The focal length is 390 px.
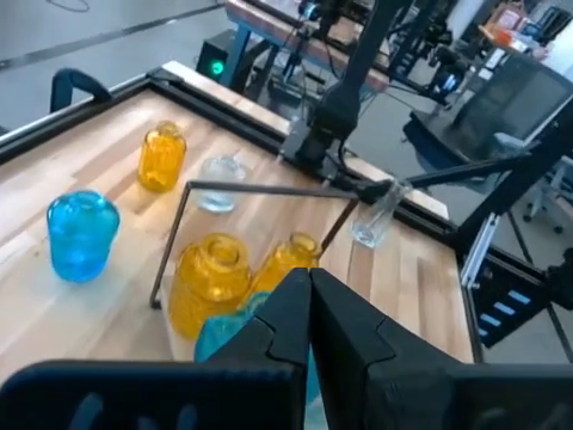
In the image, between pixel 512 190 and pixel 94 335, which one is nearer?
pixel 94 335

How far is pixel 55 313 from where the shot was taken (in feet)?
1.27

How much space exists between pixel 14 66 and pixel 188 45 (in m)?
1.58

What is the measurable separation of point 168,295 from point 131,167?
0.28 metres

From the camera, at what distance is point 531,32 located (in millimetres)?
4788

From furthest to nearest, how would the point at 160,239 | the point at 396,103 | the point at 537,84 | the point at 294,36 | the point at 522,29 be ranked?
1. the point at 522,29
2. the point at 396,103
3. the point at 537,84
4. the point at 294,36
5. the point at 160,239

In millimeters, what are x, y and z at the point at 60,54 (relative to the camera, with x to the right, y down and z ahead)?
(-1457, -1033, 2439)

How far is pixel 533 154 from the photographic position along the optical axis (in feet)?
2.26

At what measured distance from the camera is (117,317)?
0.41m

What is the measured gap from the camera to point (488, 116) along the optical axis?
8.488 ft

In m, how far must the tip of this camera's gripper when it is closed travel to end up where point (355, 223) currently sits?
0.63

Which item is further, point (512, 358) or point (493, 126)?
point (493, 126)

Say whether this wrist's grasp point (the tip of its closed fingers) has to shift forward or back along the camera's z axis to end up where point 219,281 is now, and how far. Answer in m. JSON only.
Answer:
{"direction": "forward", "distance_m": 0.230}

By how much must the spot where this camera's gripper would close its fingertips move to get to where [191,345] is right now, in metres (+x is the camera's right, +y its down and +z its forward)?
(-0.101, 0.108, 0.266)

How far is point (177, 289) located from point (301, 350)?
0.32 meters

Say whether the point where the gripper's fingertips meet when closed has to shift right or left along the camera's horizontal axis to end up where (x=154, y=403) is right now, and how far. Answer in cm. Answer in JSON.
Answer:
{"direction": "left", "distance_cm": 1.9}

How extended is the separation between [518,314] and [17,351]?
3.009 ft

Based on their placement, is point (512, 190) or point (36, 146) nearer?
point (36, 146)

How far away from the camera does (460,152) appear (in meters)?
2.32

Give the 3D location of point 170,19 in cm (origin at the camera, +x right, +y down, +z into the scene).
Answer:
(-114.6, -191.7, 376.5)

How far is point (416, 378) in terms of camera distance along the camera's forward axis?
4.5cm

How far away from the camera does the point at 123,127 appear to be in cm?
66.3

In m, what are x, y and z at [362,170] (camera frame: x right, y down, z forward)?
(0.179, -0.106, 0.925)

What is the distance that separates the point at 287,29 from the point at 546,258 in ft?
9.21

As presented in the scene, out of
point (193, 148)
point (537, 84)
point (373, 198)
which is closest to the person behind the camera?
point (193, 148)

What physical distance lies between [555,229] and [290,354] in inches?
174.00

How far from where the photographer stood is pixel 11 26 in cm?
244.6
